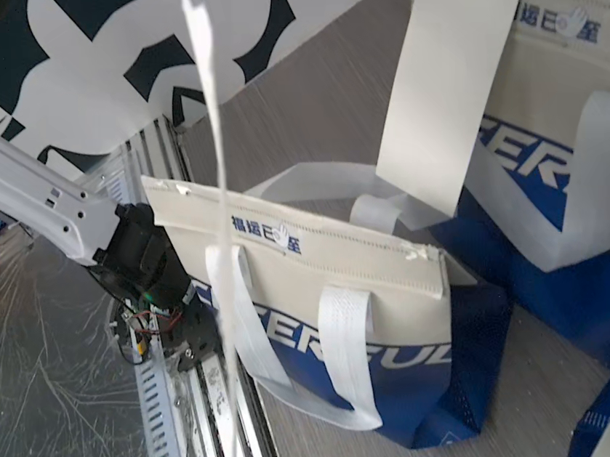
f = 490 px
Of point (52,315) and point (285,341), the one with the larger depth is point (52,315).
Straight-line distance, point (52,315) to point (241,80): 45.1 cm.
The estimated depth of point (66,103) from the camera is 71.1 cm.
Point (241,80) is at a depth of 80.2 cm.
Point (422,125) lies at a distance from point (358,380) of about 15.5 cm.
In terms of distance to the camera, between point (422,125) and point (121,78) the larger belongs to point (121,78).
